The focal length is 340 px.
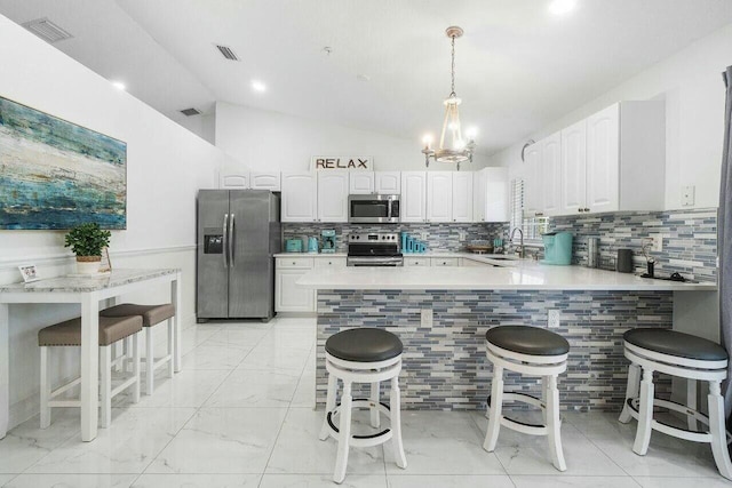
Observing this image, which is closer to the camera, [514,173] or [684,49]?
[684,49]

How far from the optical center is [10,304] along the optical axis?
209 cm

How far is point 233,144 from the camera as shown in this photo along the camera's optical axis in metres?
5.59

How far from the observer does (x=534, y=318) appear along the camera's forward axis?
2393 mm

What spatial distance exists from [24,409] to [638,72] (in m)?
4.86

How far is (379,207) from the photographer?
16.5 feet

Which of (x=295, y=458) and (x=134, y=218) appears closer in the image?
(x=295, y=458)

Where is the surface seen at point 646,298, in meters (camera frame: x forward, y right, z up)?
(2.38, 1.94, -0.38)

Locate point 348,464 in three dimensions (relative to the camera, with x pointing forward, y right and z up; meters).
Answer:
(1.82, -0.09, -1.17)

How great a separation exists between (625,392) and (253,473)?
8.10 feet

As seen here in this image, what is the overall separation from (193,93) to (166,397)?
14.5 feet

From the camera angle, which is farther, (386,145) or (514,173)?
(386,145)

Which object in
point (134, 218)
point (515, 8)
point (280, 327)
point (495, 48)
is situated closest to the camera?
point (515, 8)

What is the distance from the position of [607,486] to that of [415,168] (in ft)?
15.2

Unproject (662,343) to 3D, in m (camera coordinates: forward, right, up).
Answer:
(1.87, 1.62, -0.54)

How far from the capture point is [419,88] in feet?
12.0

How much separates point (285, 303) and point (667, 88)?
14.7 ft

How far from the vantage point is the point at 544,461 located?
1844 millimetres

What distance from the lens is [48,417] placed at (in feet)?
6.92

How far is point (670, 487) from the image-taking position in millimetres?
1638

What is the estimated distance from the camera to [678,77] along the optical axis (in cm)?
230

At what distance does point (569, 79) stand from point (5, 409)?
4.56 m

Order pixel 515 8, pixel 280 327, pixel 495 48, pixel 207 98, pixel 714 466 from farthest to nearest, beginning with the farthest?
pixel 207 98
pixel 280 327
pixel 495 48
pixel 515 8
pixel 714 466
